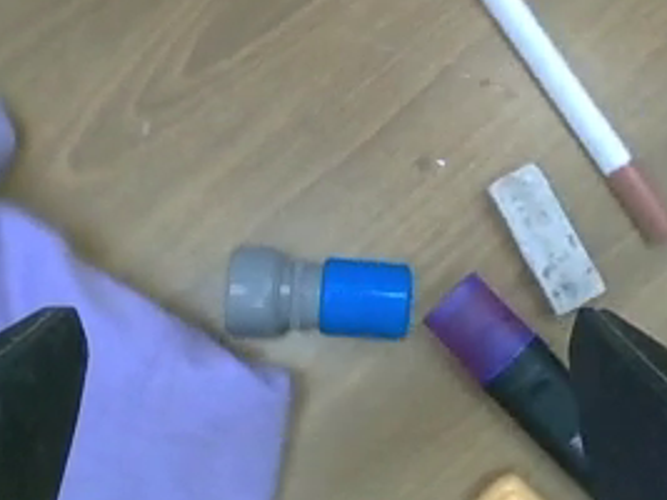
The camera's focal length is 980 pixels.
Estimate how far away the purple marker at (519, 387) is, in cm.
35.3
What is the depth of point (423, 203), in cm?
37.0
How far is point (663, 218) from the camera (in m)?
0.360
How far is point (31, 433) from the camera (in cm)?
12.9
